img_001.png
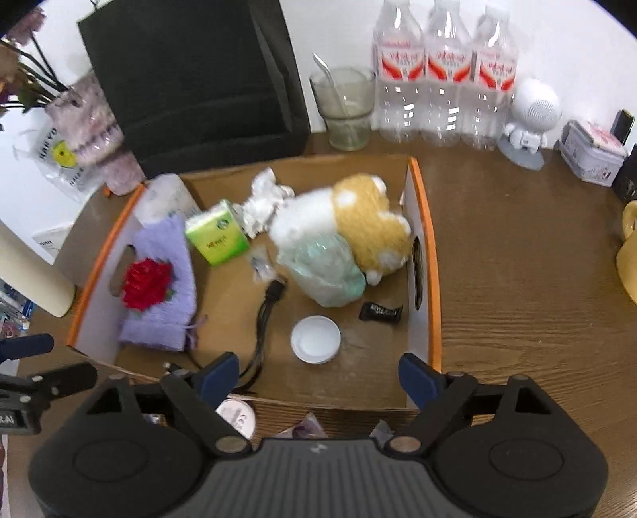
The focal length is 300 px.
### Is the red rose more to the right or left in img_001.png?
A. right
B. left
B

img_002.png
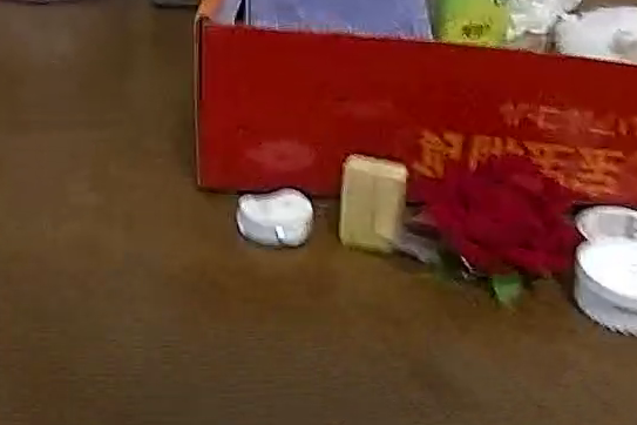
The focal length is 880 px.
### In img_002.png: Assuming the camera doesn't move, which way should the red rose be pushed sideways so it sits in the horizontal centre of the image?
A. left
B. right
A

